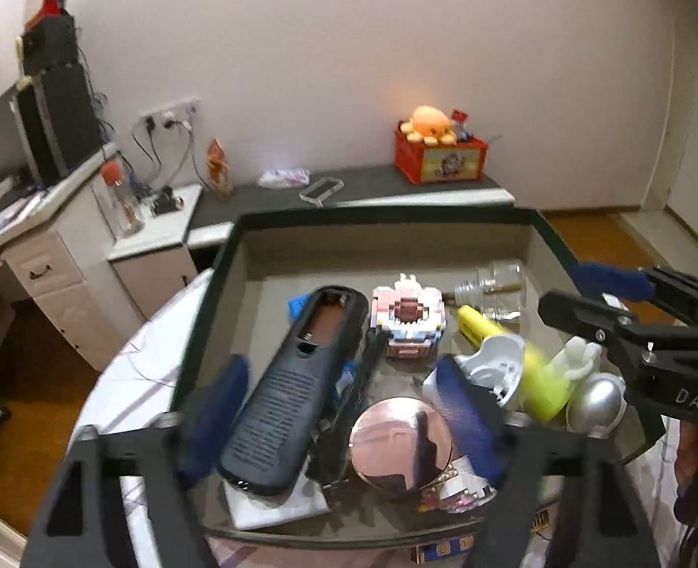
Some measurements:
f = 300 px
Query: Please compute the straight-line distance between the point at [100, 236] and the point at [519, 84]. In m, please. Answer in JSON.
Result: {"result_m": 1.800}
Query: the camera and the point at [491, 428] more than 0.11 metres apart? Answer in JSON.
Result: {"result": false}
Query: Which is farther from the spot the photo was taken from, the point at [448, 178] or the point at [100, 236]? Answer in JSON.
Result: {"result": "point at [448, 178]"}
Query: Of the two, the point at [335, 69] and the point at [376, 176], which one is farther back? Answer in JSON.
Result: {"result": "point at [376, 176]"}
